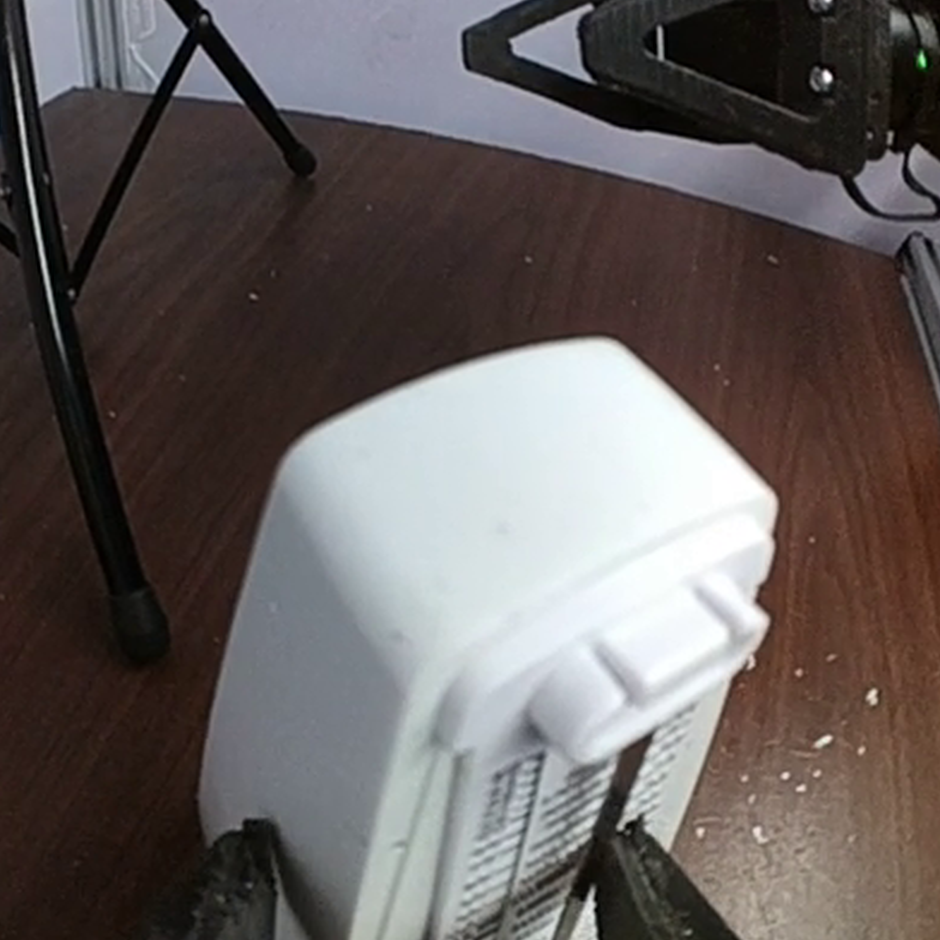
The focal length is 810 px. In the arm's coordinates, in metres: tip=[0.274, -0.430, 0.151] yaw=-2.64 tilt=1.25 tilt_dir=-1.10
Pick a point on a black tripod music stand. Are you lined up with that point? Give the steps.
Black tripod music stand: pixel (34, 238)
Where the gripper would land if lowered vertically: (435, 867)
Gap right in the image ≈ -0.124 m
Gap up in the image ≈ 0.177 m
Image right, in the arm's axes = (cos(yaw), sin(yaw)) = (cos(-2.64), sin(-2.64)) = (-0.877, -0.481)
Image up, in the arm's axes = (-sin(yaw), cos(yaw)) = (0.481, -0.877)
Move = gap right · image right + gap up · image up = -0.124 · (-0.877, -0.481) + 0.177 · (0.481, -0.877) = (0.194, -0.096) m
Target = tip + move = (0.274, -0.430) + (0.194, -0.096) = (0.468, -0.526) m
Distance to move = √(0.194² + (-0.096)²) = 0.216 m
Lined up (within 0.02 m)? 0.216 ≥ 0.02, so no
